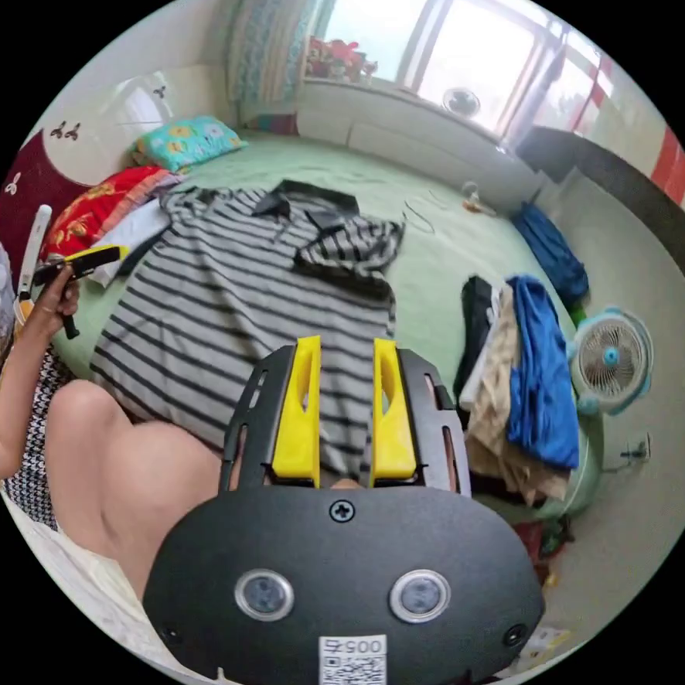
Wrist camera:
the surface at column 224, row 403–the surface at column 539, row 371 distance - 41.9 centimeters
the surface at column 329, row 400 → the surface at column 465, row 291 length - 38.7 centimeters
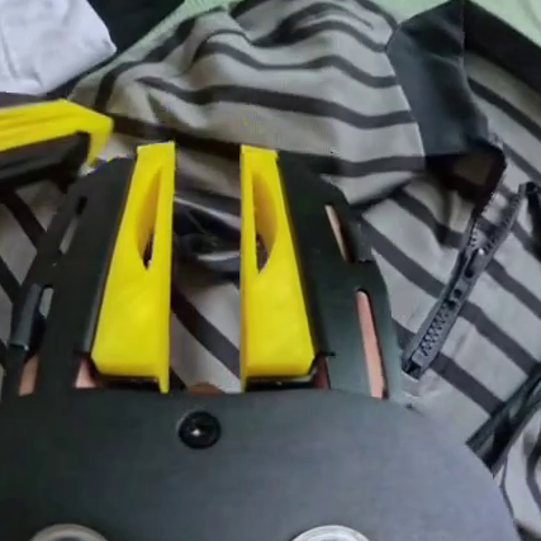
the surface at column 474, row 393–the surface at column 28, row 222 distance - 27.9 centimeters
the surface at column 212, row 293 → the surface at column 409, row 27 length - 25.1 centimeters
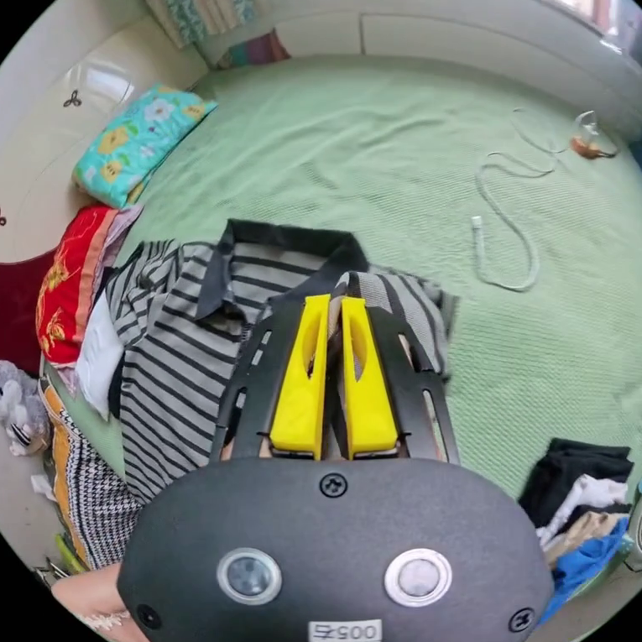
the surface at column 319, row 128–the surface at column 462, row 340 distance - 53.0 centimeters
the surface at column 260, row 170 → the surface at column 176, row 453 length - 56.1 centimeters
